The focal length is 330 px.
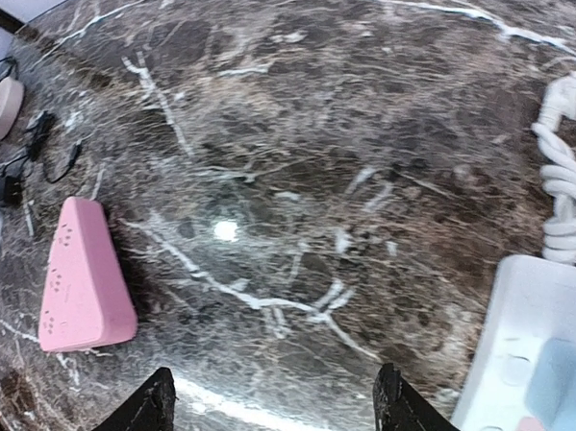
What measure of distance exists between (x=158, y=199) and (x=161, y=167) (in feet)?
0.09

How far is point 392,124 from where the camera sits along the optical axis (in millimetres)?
204

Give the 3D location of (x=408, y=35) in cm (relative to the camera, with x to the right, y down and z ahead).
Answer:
(9.1, -13.4, 21.0)

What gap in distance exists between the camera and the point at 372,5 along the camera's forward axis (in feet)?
0.73

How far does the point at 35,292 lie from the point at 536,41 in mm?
536

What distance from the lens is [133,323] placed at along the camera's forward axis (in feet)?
0.69

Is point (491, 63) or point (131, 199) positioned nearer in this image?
point (491, 63)

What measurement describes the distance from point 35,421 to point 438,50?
1.880 ft

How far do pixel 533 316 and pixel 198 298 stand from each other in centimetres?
21.4

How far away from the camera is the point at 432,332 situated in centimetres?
17.7

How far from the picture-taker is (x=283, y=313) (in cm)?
20.6

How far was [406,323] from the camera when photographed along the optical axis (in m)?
0.18

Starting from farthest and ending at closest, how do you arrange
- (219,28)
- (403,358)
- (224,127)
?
(219,28) > (224,127) > (403,358)

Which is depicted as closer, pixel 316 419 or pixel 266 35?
pixel 316 419

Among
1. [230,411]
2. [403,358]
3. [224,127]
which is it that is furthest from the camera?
[224,127]

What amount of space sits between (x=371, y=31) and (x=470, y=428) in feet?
0.89

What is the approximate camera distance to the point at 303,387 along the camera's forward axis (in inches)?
7.65

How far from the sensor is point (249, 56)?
24.6 cm

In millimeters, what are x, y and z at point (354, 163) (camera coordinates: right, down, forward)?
(43, -33, 208)

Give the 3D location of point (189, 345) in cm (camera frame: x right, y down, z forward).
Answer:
(-7.1, 9.6, 22.2)

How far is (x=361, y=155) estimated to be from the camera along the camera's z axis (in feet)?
0.68

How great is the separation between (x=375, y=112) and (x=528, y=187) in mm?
114

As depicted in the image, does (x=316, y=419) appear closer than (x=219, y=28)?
Yes
